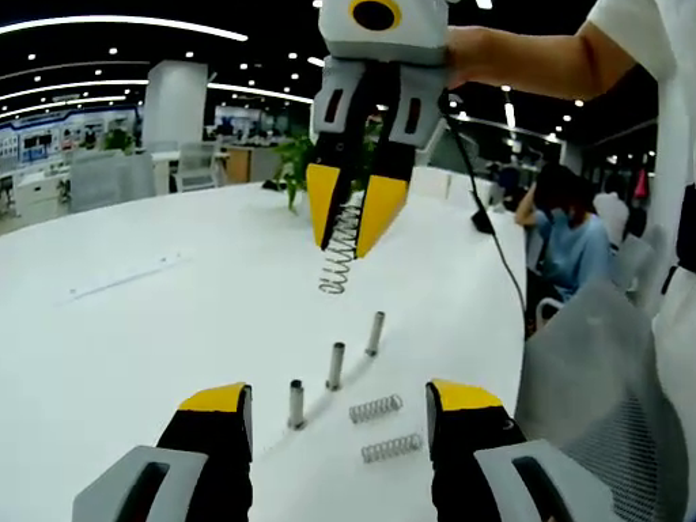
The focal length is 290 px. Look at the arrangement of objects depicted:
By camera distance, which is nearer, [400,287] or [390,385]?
[390,385]

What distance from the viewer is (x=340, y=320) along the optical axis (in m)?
0.401

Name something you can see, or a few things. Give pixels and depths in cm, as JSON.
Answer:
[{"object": "pins", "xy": [335, 366], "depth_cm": 26.6}]

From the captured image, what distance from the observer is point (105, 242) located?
0.494m

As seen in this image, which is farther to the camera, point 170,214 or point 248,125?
point 248,125

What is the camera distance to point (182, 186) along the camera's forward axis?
251.2 cm

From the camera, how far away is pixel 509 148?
501.4 cm

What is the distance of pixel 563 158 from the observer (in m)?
4.498

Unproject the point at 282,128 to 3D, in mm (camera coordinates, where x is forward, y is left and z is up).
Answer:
(5645, 1405, 2858)

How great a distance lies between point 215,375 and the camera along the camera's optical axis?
26.7cm

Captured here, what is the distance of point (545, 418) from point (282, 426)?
301 mm

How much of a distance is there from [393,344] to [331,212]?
0.253 metres

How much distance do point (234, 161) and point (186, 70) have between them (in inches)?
91.83

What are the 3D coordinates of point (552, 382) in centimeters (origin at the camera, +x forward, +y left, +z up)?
(28.0, -26.6, -15.9)

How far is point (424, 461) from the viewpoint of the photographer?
0.679 ft

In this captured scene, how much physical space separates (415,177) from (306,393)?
153.1 centimetres

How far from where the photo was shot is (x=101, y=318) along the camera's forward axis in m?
0.287

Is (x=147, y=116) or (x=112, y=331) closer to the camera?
(x=112, y=331)
